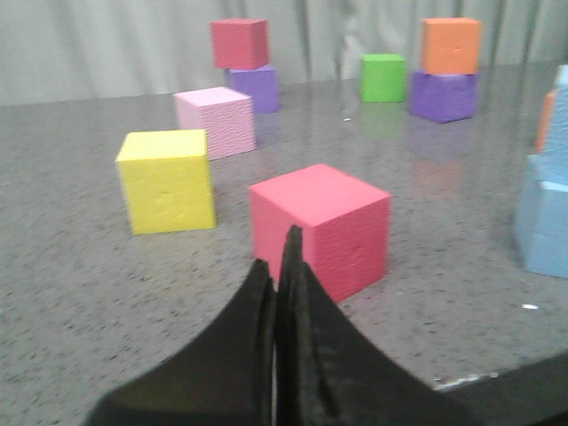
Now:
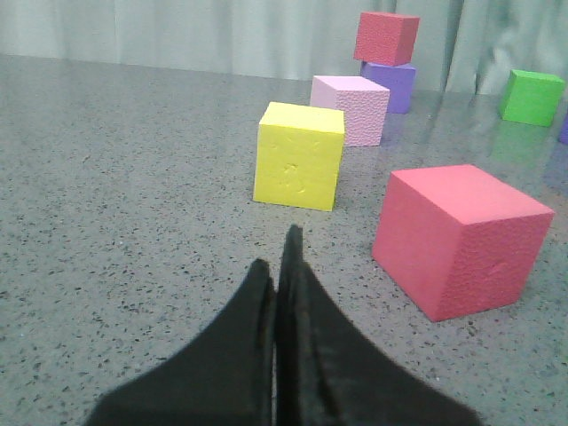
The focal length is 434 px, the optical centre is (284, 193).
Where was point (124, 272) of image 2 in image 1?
[4, 342]
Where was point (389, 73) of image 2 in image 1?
[251, 77]
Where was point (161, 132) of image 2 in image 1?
[24, 180]
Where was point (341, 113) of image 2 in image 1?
[201, 132]
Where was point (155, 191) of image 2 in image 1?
[26, 247]
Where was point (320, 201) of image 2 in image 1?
[201, 220]
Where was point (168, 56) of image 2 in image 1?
[20, 91]
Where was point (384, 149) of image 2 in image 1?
[260, 152]
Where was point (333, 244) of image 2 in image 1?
[218, 261]
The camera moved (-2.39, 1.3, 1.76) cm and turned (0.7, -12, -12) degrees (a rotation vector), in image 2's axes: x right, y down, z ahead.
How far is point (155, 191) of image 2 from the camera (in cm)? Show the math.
Same point in image 1: (26, 247)
Lens distortion: small
Corrected for the turn = (26, 247) rotated by (-0.7, 12, 12) degrees = (131, 206)
Disparity in x = 131 − 155 = -24 px
Pixels from centre = 131 − 284 = -153 px
Depth = (focal length × move right − pixels from centre × move ahead) / disparity = (434 × (-2.39) − (-153) × 1.76) / (-24) = (-1037.26 − (-269.28)) / (-24) = -767.98 / (-24) = 32.0 cm
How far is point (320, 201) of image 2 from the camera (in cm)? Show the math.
Same point in image 1: (201, 220)
Lens distortion: small
Corrected for the turn = (201, 220) rotated by (-0.7, 12, 12) degrees = (288, 217)
Disparity in x = 288 − 320 = -32 px
Pixels from centre = 288 − 284 = 4 px
Depth = (focal length × move right − pixels from centre × move ahead) / disparity = (434 × (-2.39) − 4 × 1.76) / (-32) = (-1037.26 − 7.04) / (-32) = -1044.3 / (-32) = 32.6 cm
